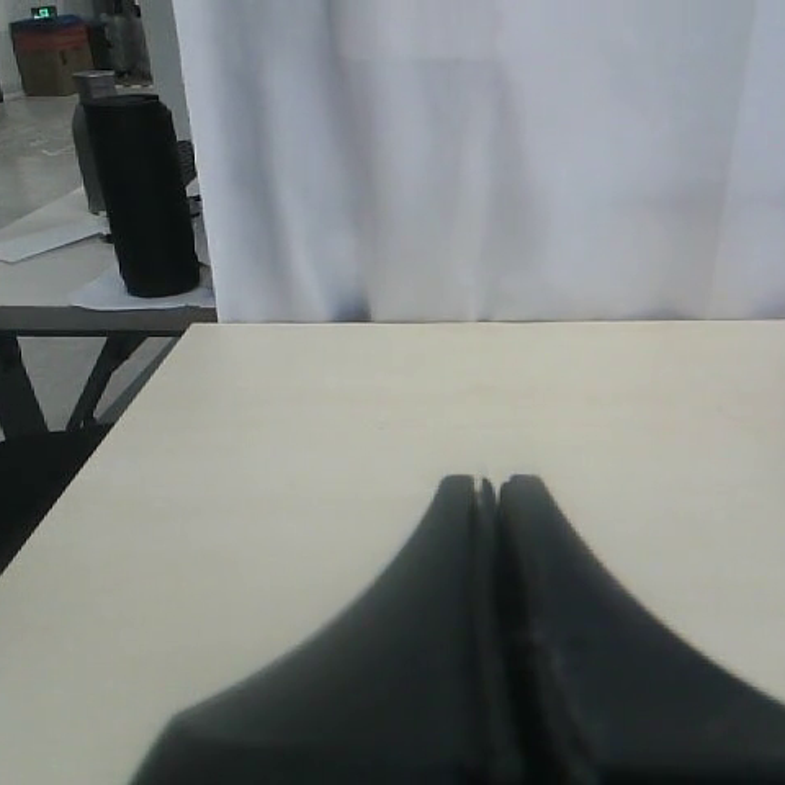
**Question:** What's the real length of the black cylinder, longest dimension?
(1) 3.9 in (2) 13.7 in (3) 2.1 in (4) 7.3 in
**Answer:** 4

